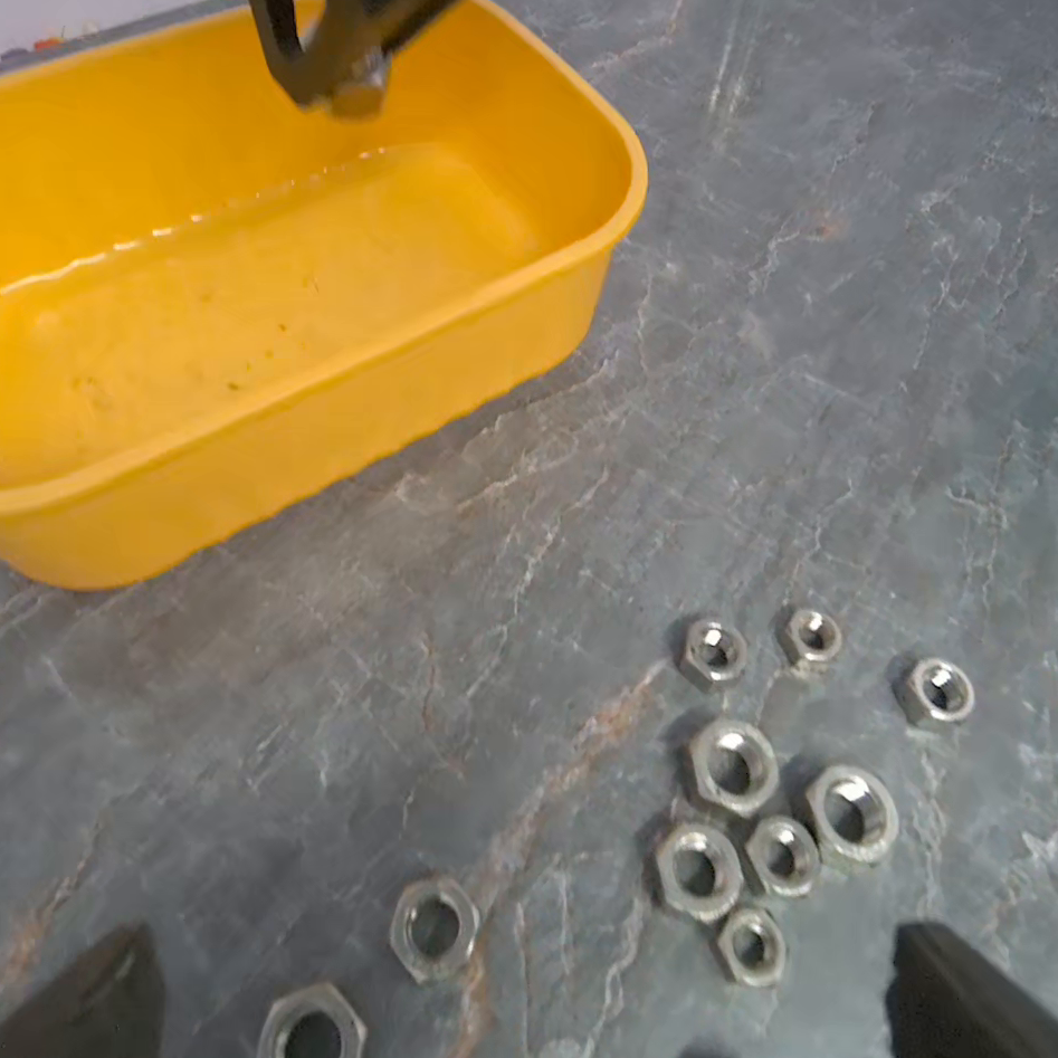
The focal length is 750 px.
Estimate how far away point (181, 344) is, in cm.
28.2
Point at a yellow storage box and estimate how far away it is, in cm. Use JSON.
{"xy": [137, 292], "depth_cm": 29.3}
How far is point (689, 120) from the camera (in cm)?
37.8
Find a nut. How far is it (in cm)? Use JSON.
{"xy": [308, 1056], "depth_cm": 18.1}
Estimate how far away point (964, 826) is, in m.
0.22
